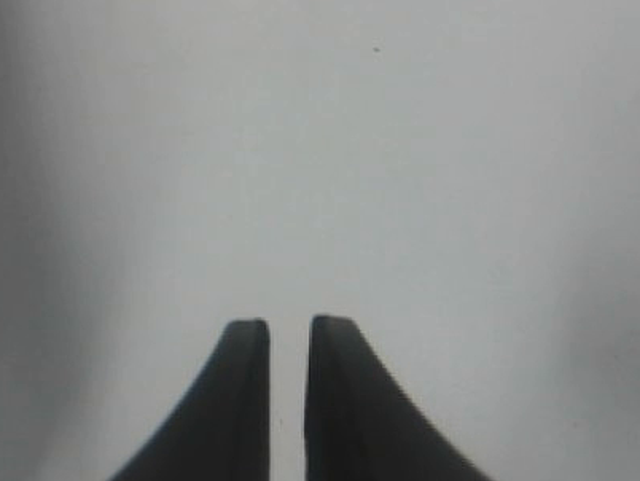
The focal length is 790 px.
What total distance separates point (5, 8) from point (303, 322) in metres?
0.19

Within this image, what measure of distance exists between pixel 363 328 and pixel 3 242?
15.6 centimetres

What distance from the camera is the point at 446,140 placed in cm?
25.4

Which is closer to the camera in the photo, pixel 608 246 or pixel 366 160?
pixel 608 246

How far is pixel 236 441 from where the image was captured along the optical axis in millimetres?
84

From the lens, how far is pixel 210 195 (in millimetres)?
285

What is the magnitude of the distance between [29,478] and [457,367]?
166 millimetres

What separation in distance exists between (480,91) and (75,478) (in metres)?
0.20

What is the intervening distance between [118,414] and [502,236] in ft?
0.49

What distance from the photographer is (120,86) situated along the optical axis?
305mm

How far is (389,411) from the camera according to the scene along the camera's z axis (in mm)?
91

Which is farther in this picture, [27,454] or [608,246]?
[27,454]

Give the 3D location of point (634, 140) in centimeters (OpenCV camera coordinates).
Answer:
(9.1, -2.9, 23.4)

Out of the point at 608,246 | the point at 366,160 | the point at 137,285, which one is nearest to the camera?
the point at 608,246

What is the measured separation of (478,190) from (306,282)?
64 mm

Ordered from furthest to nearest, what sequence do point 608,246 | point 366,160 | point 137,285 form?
point 137,285 → point 366,160 → point 608,246

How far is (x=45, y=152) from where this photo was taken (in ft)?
1.03

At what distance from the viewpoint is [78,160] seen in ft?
1.01

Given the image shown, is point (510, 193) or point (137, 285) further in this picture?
point (137, 285)

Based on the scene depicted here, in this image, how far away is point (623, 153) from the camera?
0.23 metres

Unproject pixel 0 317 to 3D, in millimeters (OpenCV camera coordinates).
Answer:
(-126, 30, 314)

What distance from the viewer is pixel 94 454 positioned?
291 millimetres

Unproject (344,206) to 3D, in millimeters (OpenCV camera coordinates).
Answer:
(8, -11, 265)
